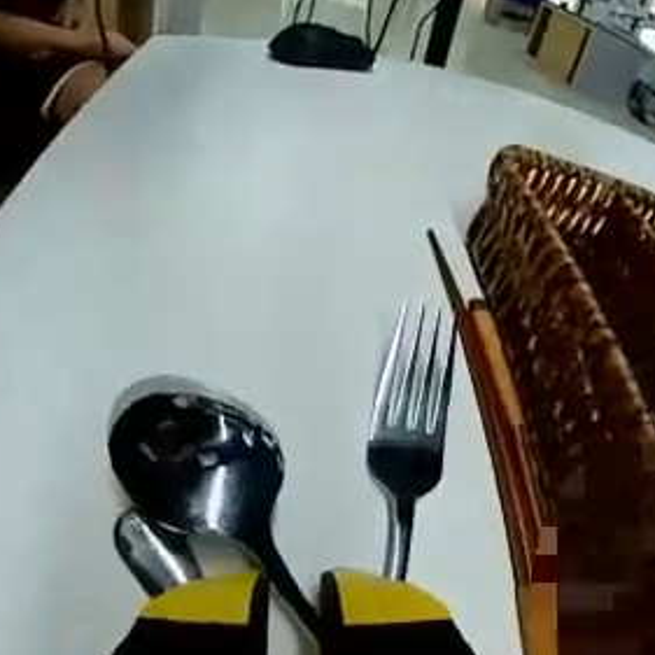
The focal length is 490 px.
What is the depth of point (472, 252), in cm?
23.3
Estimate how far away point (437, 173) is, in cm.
29.2
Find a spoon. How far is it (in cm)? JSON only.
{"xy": [199, 462], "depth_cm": 12.9}
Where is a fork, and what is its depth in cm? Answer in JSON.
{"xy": [406, 411], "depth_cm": 17.1}
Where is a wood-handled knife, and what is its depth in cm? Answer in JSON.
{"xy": [490, 420], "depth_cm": 16.9}
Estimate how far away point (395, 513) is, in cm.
14.6
